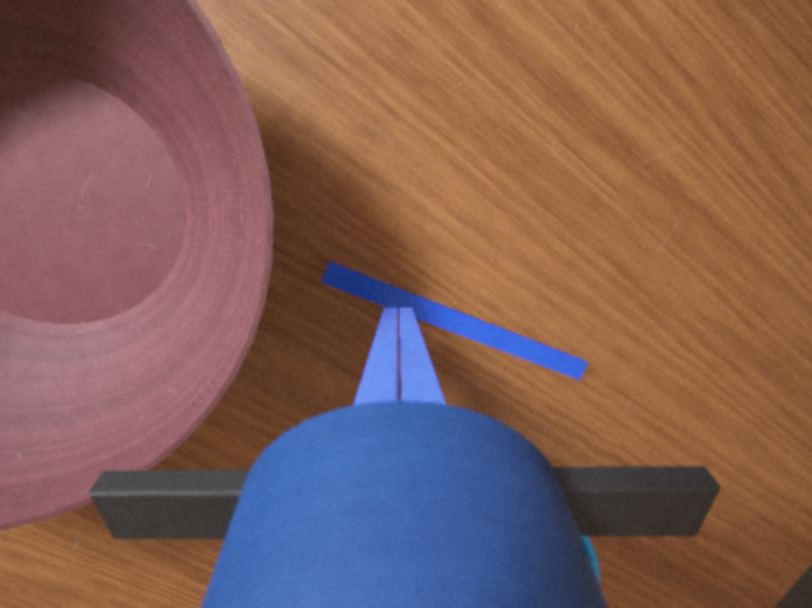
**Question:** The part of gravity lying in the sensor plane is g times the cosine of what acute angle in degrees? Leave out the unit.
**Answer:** 72

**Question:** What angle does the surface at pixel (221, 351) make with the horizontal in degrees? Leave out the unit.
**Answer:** 67

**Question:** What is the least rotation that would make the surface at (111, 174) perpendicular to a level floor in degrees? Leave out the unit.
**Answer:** 90

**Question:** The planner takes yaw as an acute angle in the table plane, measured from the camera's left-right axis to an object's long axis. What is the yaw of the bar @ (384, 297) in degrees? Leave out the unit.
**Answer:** 24

